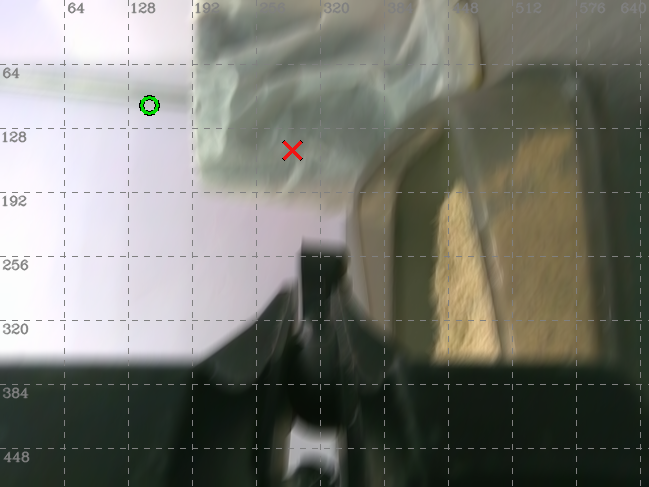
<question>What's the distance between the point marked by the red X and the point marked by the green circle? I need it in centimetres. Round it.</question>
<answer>68 centimetres.</answer>
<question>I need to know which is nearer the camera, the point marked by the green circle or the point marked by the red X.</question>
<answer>The point marked by the red X.</answer>
